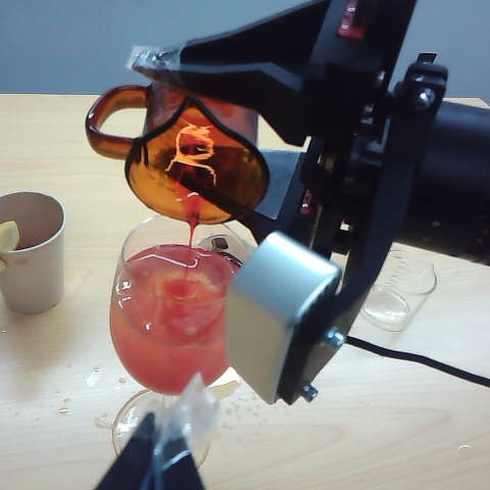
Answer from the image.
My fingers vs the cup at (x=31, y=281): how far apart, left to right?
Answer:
14.0 centimeters left.
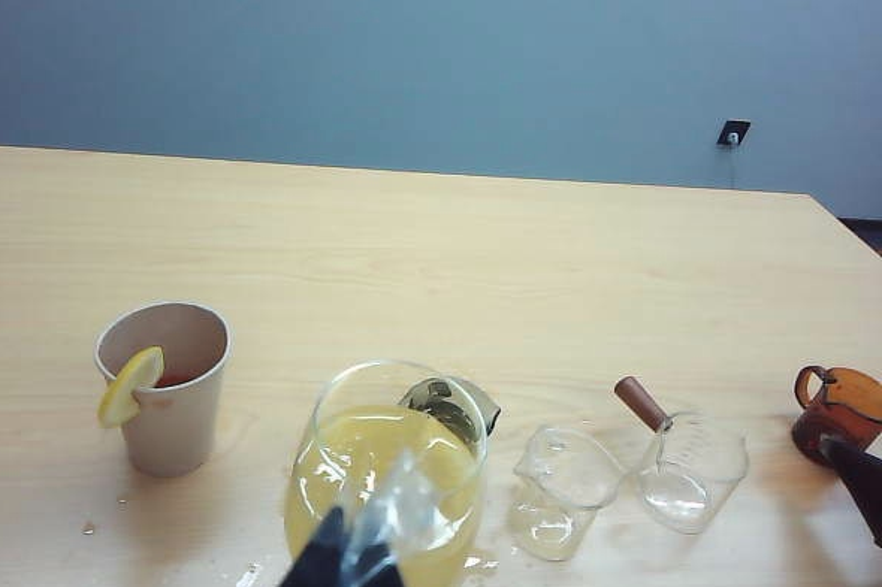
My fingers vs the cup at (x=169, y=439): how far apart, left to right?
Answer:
14.2 centimeters left.
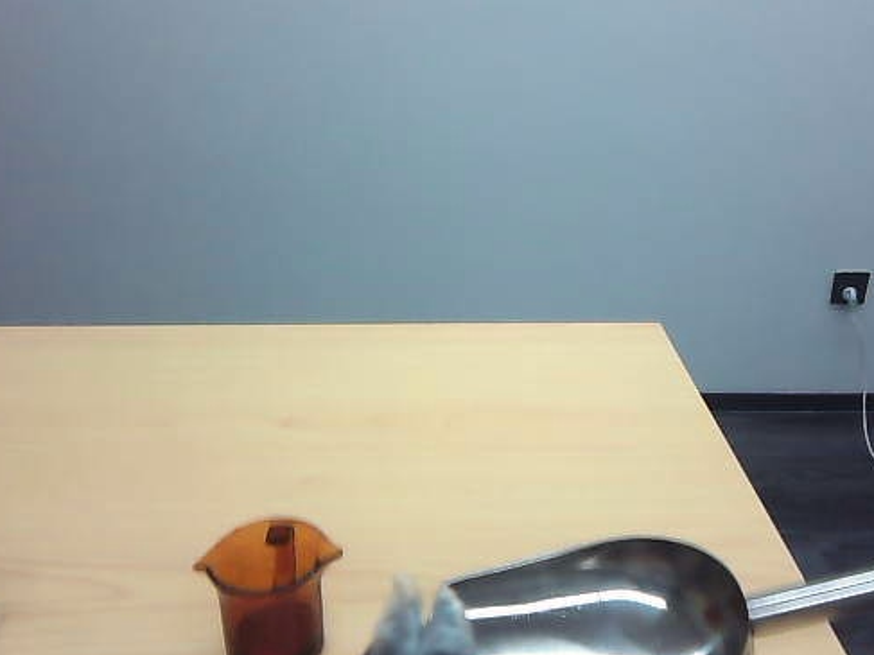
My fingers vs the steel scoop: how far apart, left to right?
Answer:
6.5 centimeters right.
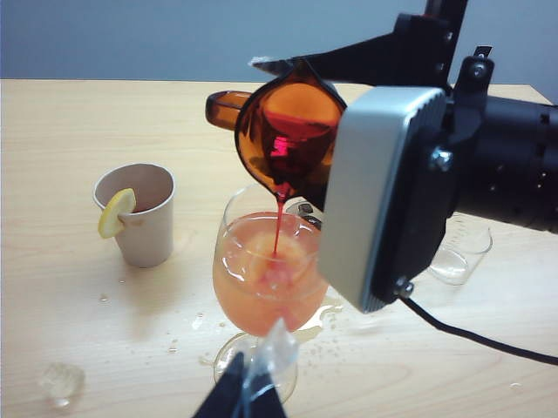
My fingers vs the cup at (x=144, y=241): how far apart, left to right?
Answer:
13.5 centimeters left.
